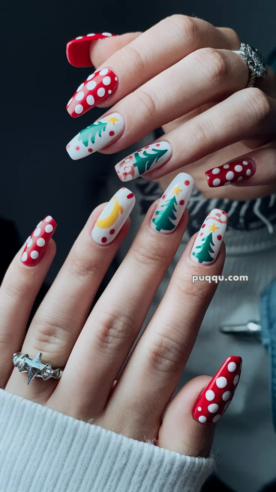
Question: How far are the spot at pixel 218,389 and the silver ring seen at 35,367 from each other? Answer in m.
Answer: 0.071 metres

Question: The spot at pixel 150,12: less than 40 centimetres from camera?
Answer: yes

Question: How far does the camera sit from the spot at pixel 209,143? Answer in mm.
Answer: 226 millimetres

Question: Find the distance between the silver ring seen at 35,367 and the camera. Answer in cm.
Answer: 22.4 centimetres

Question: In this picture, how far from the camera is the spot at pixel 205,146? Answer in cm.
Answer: 22.5 centimetres

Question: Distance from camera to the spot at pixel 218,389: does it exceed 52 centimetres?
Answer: no

